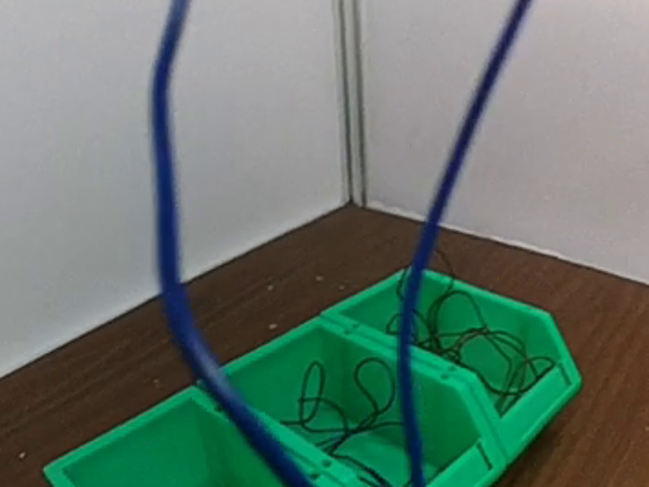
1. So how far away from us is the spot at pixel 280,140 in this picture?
~84.3 cm
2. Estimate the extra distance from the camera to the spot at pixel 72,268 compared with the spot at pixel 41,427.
~15.3 cm
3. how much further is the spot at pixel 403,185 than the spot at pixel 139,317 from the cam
~27.7 cm
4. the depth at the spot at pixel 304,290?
~69.2 cm
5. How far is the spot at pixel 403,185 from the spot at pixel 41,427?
~63.3 cm
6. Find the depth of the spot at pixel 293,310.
~65.6 cm
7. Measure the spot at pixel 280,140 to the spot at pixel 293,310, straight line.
~28.6 cm
